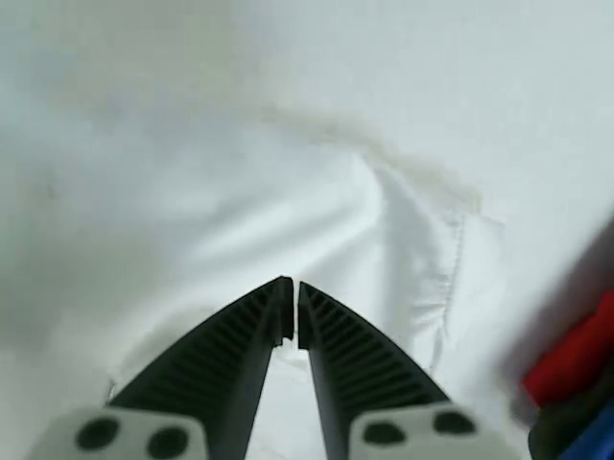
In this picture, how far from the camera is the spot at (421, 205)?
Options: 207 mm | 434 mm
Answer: 207 mm
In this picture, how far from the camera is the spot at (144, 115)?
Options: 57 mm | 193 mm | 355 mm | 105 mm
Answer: 193 mm
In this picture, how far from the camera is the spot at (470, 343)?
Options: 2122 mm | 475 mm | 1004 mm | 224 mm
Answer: 224 mm
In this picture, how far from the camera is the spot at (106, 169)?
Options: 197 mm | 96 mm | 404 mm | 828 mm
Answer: 197 mm
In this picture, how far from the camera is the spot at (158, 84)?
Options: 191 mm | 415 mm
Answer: 191 mm
